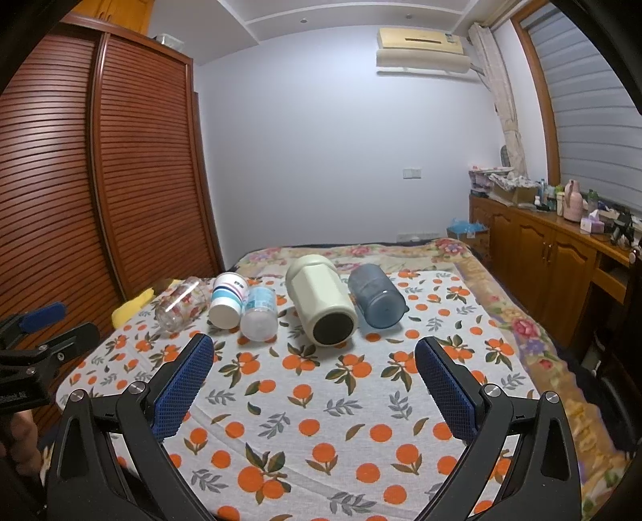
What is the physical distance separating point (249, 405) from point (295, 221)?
2.167 metres

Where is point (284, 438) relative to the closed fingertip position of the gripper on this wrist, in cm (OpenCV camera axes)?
(-3.0, 12.9, 6.5)

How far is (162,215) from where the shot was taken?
1.000 meters

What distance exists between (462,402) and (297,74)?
8.253ft

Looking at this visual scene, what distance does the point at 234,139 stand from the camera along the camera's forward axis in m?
2.084

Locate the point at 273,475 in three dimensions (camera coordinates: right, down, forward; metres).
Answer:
(-0.036, 0.182, 0.154)

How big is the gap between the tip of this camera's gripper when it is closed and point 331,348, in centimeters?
20.4

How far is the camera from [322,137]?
2002mm

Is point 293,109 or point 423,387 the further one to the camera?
point 293,109

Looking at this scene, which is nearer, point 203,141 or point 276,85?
point 276,85

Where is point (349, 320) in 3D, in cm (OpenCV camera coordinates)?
(4.3, 6.9, 30.5)

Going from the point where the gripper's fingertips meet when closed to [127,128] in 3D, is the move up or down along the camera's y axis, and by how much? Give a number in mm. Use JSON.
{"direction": "up", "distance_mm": 624}

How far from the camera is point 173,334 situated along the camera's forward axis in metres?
0.369

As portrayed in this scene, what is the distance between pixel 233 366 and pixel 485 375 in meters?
0.319

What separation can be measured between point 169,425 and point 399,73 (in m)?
2.565

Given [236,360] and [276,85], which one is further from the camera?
[276,85]

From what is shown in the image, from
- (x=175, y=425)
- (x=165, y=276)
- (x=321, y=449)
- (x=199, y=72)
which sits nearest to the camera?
(x=175, y=425)

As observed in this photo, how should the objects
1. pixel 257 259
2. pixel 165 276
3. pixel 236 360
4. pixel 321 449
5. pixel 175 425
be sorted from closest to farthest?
pixel 175 425 → pixel 321 449 → pixel 236 360 → pixel 165 276 → pixel 257 259

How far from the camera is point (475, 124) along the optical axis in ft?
5.606

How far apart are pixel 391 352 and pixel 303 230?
211.1 cm

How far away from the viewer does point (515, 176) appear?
146.0cm

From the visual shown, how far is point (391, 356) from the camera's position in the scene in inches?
11.25

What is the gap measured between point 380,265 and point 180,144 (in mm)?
1275

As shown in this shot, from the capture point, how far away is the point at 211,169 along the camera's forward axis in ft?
7.282

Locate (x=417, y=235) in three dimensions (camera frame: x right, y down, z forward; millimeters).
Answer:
(980, -295, 2215)

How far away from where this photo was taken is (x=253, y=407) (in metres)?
0.232

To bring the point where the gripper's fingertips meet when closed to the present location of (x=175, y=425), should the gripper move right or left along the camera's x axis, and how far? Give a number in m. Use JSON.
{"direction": "left", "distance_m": 0.052}
